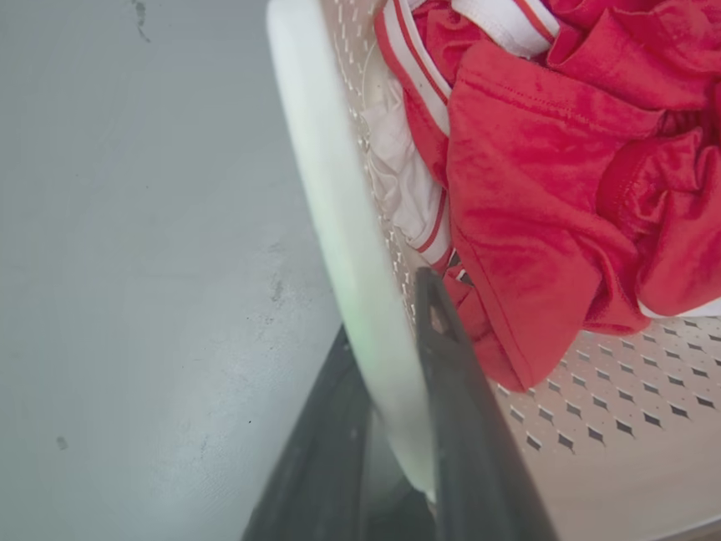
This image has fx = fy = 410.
Q1. Roughly how far is the spot at pixel (438, 118) from the spot at pixel (90, 506) in the actual scene?
A1. approx. 493 millimeters

Q2. From the viewpoint of this shot, is the spot at pixel (34, 220) under 600 millimeters away? True or false?
A2. true

Q3. How far is the spot at pixel (90, 506) from me, looking through this camera?
A3. approx. 433 millimeters

Q4. So how much further back is the spot at pixel (190, 345) than the spot at pixel (522, 266), then?
A4. approx. 226 millimeters

Q5. Find which of the spot at pixel (647, 181) and the spot at pixel (220, 537) lies farther from the camera.
A5. the spot at pixel (220, 537)

